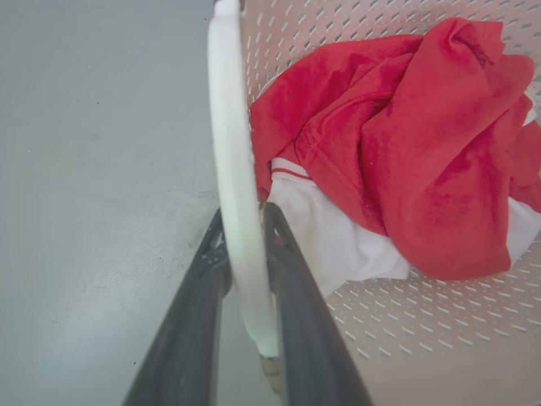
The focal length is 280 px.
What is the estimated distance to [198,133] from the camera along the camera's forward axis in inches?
10.53

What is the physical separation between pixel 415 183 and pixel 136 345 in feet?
0.951

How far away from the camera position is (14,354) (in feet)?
0.867

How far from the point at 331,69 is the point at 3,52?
33.0 cm

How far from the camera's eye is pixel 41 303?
26.4 centimetres

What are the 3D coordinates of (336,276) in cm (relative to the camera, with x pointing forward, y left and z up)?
(21.7, -5.1, -5.6)

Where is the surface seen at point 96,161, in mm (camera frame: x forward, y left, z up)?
(263, 173, 41)

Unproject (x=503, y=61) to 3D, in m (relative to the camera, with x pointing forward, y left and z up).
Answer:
(0.211, -0.181, 0.110)

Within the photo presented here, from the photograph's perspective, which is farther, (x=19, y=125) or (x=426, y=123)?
(x=19, y=125)

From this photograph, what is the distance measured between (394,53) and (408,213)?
12.5 centimetres

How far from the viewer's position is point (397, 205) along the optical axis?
0.192 meters

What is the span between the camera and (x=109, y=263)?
0.871ft

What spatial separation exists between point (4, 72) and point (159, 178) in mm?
198

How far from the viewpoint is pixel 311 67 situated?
0.215m

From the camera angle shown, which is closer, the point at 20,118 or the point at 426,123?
the point at 426,123

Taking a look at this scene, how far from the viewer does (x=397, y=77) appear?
201 millimetres

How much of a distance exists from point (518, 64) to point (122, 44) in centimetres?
35.0

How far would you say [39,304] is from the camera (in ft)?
0.865

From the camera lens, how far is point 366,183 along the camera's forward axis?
0.670 ft

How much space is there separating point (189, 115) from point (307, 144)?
0.126 m
